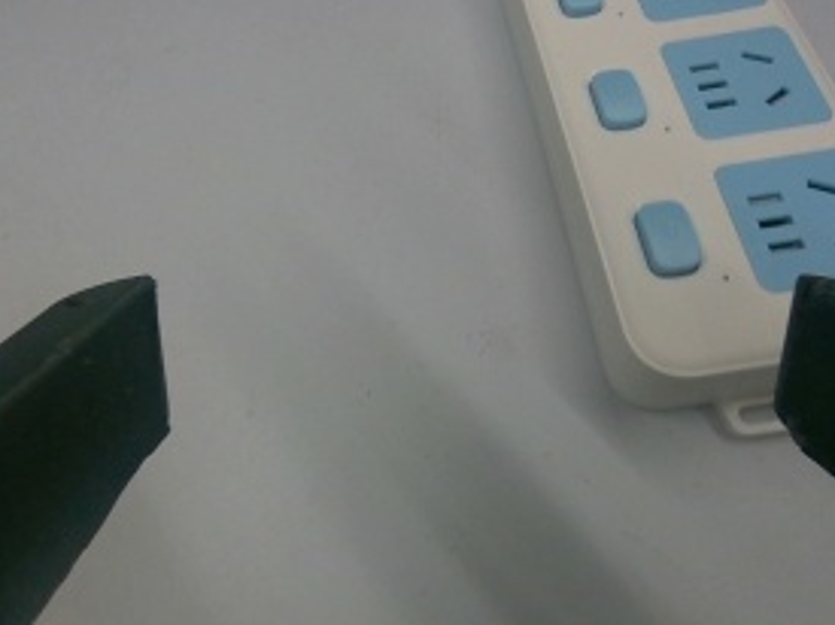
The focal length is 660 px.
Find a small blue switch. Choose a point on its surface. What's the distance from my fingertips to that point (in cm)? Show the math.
Where the fingertips would meet: pixel (464, 298), depth ≈ 11.2 cm
Small blue switch: pixel (666, 229), depth ≈ 15.0 cm
Forward = object depth - fingertip depth = 15.0 - 11.2 = 3.8 cm
Right of the fingertips ≈ 4.9 cm
Down from the fingertips ≈ -1.4 cm
Distance = √(forward² + right² + down²) = √(3.8² + 4.9² + (-1.4)²) = 6.4 cm
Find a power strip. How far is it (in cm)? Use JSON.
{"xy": [727, 195], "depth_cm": 15.3}
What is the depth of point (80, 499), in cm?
7.4
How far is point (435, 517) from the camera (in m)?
0.154
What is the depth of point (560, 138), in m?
0.172
